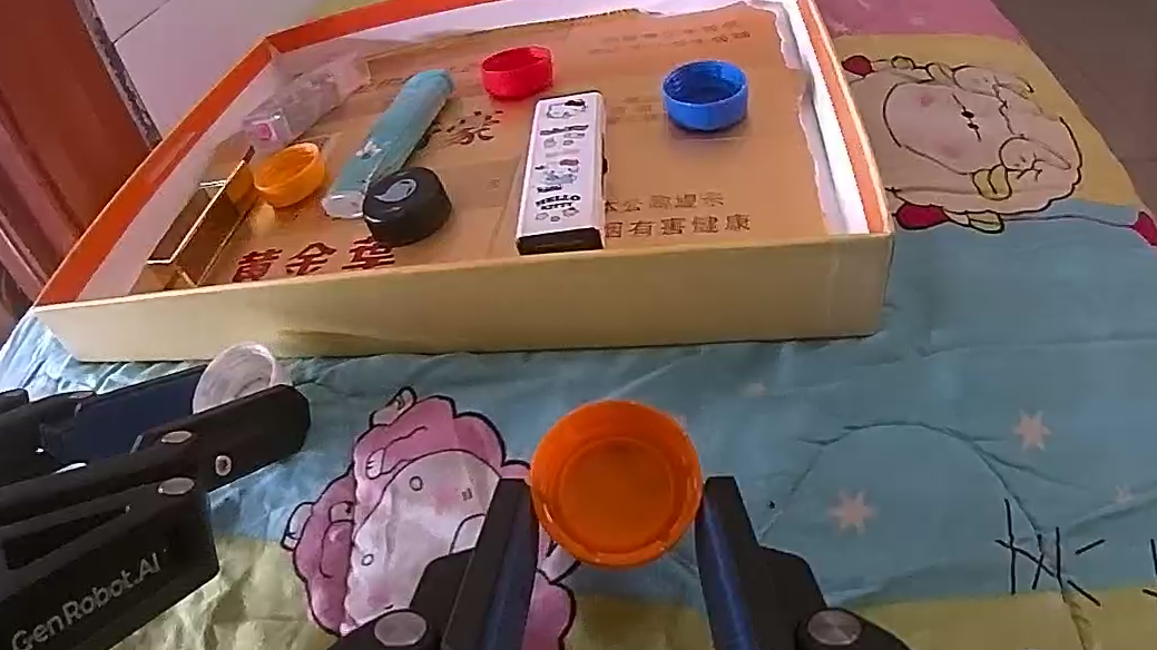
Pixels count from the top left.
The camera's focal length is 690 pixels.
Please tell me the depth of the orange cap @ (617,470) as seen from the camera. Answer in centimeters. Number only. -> 12.3
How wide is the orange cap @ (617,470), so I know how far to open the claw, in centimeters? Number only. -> 3.0
